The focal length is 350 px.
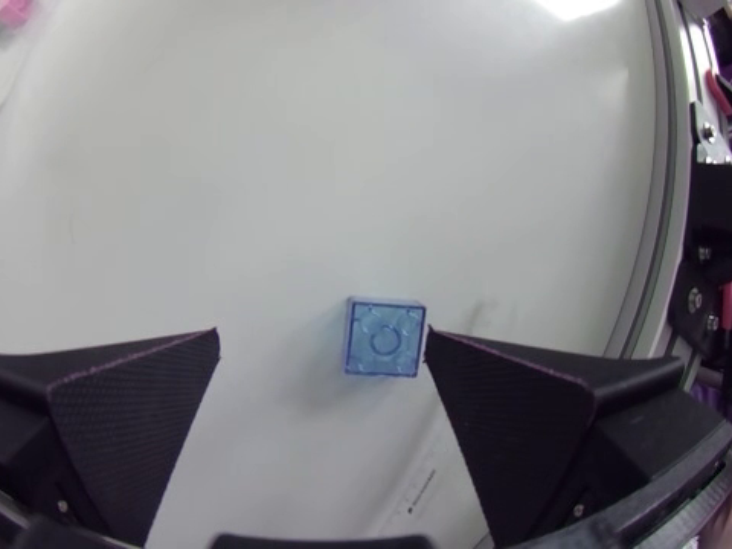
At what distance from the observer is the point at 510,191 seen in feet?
0.536

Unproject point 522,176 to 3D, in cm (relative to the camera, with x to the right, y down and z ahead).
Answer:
(8.3, -4.9, 16.4)

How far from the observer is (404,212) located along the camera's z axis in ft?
0.519

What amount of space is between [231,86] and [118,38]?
0.098 metres

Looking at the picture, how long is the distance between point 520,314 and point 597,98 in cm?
15.1

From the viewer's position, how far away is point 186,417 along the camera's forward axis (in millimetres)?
80

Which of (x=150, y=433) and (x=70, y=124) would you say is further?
(x=70, y=124)

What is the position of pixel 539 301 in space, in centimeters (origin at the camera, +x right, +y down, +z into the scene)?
(9.3, 1.5, 16.8)

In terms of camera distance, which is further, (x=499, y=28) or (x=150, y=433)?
(x=499, y=28)

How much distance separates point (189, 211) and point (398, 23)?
15.0 cm

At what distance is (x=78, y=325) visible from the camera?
0.471 ft

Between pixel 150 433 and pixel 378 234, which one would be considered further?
pixel 378 234

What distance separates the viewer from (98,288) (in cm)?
14.4

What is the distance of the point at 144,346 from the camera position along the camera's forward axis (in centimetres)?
6.6

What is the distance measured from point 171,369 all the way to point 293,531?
6.33 inches

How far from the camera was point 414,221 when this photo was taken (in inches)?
6.26

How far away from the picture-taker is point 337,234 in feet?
0.511

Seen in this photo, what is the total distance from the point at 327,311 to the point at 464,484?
133 mm

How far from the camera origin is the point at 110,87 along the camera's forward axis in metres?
0.137

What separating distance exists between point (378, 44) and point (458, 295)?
0.134m

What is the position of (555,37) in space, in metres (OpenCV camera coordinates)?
(0.133, -0.150, 0.163)
